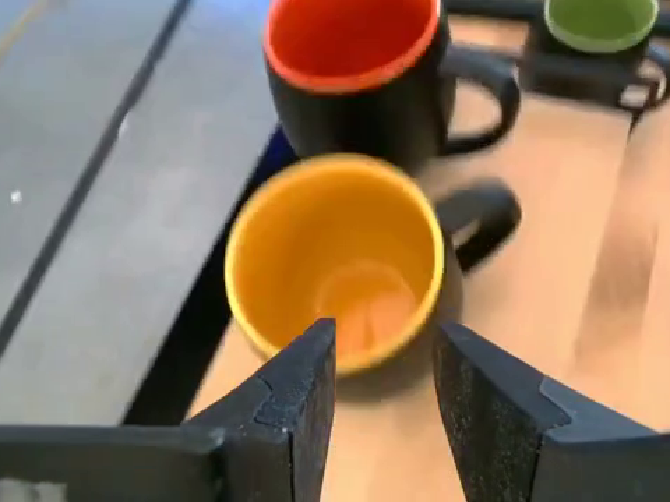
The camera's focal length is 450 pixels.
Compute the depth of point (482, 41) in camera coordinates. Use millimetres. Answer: 504 millimetres
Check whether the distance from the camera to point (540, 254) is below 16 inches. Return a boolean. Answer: true
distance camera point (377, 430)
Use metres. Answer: 0.249 metres
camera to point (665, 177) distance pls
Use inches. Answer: 16.2 inches
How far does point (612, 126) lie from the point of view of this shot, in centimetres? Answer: 28.3 centimetres
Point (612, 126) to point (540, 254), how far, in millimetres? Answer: 100 millimetres
